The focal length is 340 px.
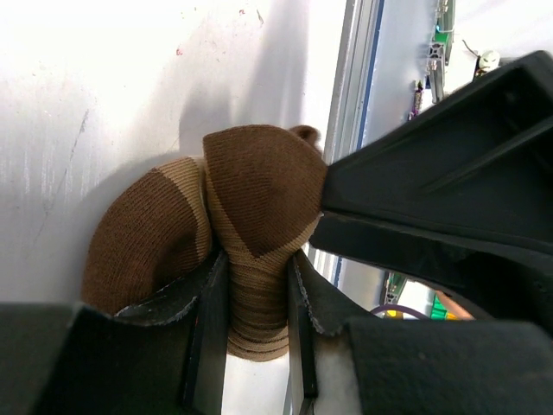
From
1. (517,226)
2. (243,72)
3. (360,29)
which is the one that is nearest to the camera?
(517,226)

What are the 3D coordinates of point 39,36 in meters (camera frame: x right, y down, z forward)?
(-0.054, -0.040, 0.077)

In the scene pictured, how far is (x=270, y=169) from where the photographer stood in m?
0.11

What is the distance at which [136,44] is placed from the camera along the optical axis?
3.91 inches

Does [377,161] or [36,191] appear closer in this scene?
[36,191]

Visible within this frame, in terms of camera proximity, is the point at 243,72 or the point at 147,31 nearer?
the point at 147,31

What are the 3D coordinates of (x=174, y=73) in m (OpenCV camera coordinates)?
(-0.034, -0.046, 0.114)

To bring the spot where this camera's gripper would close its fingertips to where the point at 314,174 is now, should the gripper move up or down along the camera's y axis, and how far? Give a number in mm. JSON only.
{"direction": "up", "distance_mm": 30}

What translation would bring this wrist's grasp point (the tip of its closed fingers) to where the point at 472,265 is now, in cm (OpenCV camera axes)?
(10.4, 1.0, 1.8)

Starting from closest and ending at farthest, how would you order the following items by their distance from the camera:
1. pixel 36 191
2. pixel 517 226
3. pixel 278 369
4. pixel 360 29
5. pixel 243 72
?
pixel 36 191 → pixel 517 226 → pixel 243 72 → pixel 278 369 → pixel 360 29

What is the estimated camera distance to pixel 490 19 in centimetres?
146.7

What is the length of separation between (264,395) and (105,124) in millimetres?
219

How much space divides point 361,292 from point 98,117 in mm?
467

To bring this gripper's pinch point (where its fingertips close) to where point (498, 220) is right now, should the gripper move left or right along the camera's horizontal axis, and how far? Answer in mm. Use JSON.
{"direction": "right", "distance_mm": 78}

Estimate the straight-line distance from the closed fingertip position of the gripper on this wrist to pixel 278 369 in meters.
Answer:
0.15

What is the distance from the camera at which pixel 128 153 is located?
0.10 meters

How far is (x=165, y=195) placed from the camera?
0.342 ft

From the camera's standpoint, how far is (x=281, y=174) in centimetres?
11.0

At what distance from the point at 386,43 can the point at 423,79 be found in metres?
0.39

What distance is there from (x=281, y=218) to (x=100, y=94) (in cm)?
6.5

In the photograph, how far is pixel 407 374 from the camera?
0.100 feet

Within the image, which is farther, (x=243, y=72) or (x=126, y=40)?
(x=243, y=72)

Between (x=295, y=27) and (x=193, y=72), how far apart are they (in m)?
0.09

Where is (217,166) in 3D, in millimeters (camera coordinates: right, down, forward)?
(-19, -14, 111)

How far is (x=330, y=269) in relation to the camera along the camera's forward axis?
1.066 ft

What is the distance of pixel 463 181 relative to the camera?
113mm

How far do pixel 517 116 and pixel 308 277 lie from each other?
0.09m
